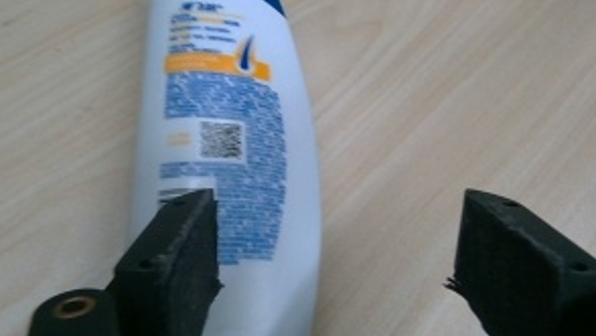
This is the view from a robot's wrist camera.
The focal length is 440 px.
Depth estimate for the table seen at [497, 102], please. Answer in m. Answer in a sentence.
In camera coordinates, the table seen at [497, 102] has a depth of 0.200 metres.
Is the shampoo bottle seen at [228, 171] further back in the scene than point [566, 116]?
nope
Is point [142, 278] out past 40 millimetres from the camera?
yep
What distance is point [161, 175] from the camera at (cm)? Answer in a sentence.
The distance between the lens and point [161, 175] is 13.0 centimetres.
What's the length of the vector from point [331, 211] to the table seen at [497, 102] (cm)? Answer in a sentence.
A straight line from point [331, 211] to the table seen at [497, 102] would be 9.7 centimetres long.
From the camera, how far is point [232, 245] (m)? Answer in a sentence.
In this image, the depth of point [232, 245] is roughly 0.123 metres.
